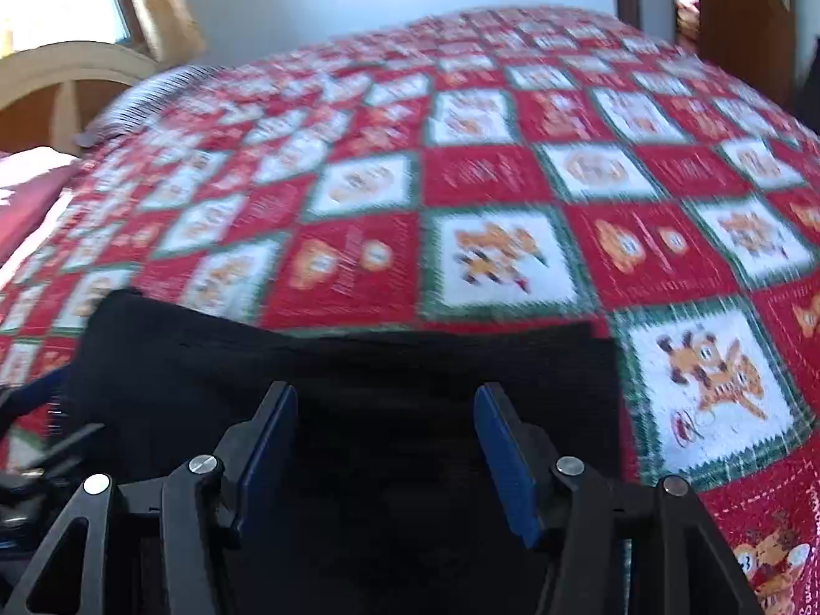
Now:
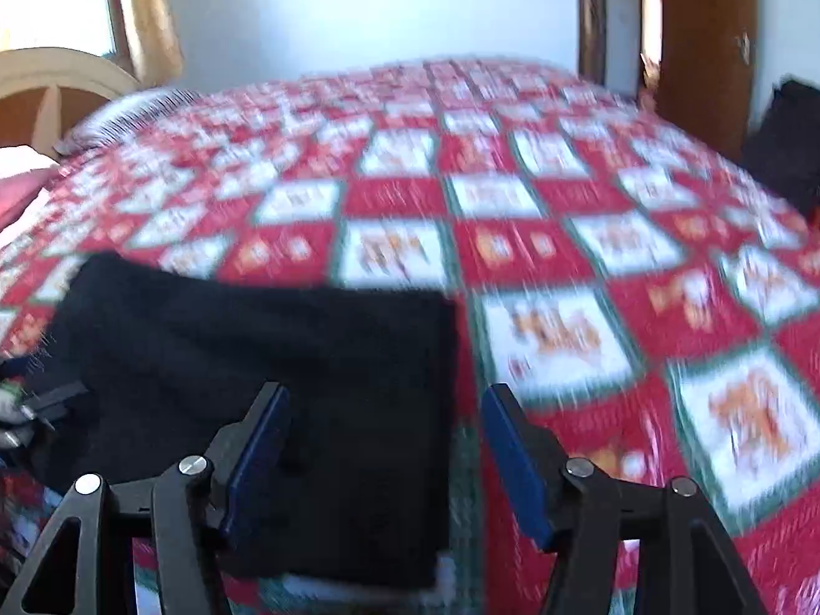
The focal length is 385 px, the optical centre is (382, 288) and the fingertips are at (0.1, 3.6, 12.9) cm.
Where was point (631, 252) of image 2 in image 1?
[764, 250]
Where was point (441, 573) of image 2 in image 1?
out of view
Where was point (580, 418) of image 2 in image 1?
[748, 494]
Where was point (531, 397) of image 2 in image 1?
[699, 467]
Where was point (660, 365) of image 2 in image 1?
out of view
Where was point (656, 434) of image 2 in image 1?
out of view
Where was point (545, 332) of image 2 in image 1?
[704, 372]
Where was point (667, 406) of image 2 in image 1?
out of view
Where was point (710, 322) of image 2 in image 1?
out of view
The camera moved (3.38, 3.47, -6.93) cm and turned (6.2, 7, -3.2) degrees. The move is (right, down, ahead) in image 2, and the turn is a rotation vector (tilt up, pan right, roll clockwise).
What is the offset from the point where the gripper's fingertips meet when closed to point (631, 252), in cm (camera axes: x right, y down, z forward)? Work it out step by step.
Match in image 1: (764, 250)
Lens distortion: large, but it mostly cancels out here
Corrected for the turn = (764, 250) rotated by (-6.2, -7, 3.2) degrees = (680, 311)
Shift in y = 311 − 252 = 59 px
Pixels from centre = 311 − 288 = 23 px
Depth = (focal length × move down − pixels from centre × move ahead) ÷ shift = (385 × 3.47 − 23 × (-6.93)) ÷ 59 = (1335.95 − (-159.39)) ÷ 59 = 1495.34 ÷ 59 = 25.3 cm
Right of the camera ≈ 19.4 cm
Down from the camera ≈ -2.9 cm
From the fingertips = (right, down, depth) − fingertips = (19.4, -2.9, 25.3) − (0.1, 3.6, 12.9) = (19.3, -6.5, 12.4) cm
Between the fingers? no
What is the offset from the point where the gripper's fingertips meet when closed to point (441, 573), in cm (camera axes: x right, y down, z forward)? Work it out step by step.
Match in image 1: out of view, so can't triangulate
Estimated depth ≈ 11.6 cm
Right of the camera ≈ 2.3 cm
Down from the camera ≈ 10.9 cm
From the fingertips = (right, down, depth) − fingertips = (2.3, 10.9, 11.6) − (0.1, 3.6, 12.9) = (2.2, 7.3, -1.3) cm
Between the fingers? no
